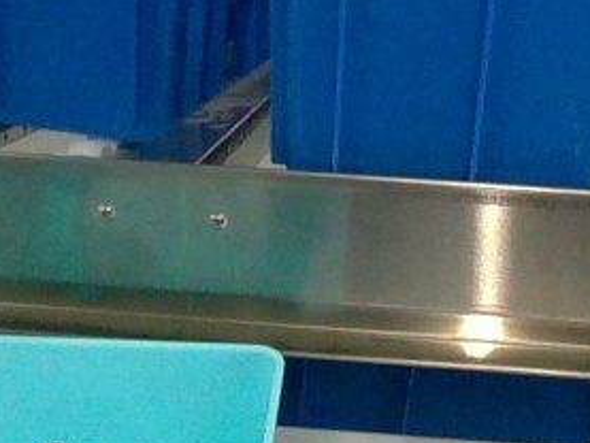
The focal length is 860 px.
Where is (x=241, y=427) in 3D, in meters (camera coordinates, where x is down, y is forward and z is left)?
(0.103, 0.423, 0.026)

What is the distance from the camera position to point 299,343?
17.11 inches

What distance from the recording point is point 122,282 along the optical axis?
1.467 feet

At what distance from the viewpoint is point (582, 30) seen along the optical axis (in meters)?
0.39

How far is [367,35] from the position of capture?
0.40 metres

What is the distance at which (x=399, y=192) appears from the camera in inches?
15.97

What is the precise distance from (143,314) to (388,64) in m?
0.18

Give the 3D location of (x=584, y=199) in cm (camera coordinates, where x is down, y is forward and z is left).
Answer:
(-1.0, 39.0, -13.4)

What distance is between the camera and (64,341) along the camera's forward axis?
0.41 meters

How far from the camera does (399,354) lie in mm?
428

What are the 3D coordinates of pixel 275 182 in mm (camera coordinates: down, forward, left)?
(-18, 412, 9)

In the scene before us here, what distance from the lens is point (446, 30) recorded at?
0.39m

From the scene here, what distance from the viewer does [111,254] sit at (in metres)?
0.44

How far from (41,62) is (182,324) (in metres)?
0.24

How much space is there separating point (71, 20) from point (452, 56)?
0.29 m
